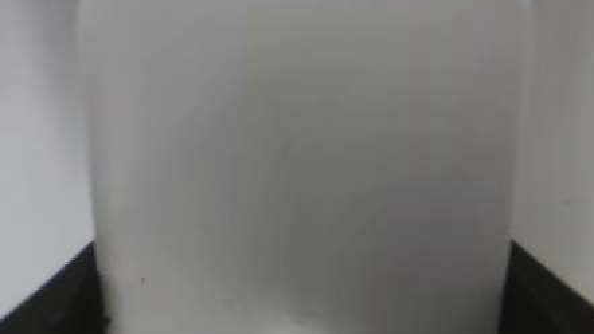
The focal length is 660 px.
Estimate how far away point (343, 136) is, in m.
0.090
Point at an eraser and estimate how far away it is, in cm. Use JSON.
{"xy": [301, 132], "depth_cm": 9.0}
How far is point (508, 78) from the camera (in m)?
0.089
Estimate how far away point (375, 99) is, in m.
0.089
